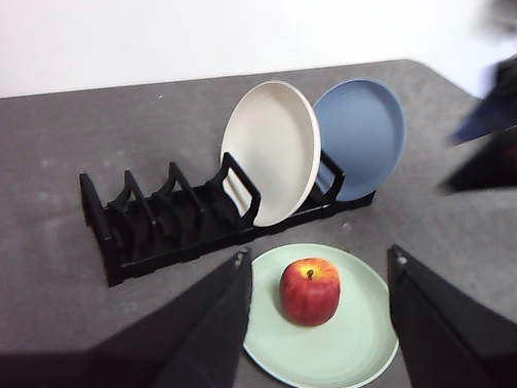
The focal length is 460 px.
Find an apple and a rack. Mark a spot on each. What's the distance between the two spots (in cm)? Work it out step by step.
Apple: at (309, 287), depth ≈ 52.2 cm
Rack: at (145, 234), depth ≈ 59.6 cm
Offset across the image ≈ 21.7 cm
Depth offset = 59.6 − 52.2 = 7.4 cm
Total distance = √(offset across the image² + depth offset²) = √(21.7² + 7.4²) = 22.9 cm
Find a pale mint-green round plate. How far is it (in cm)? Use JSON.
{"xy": [336, 356], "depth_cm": 52.4}
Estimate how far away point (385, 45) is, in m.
1.197
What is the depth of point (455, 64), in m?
1.399
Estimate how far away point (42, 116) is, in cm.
75.9
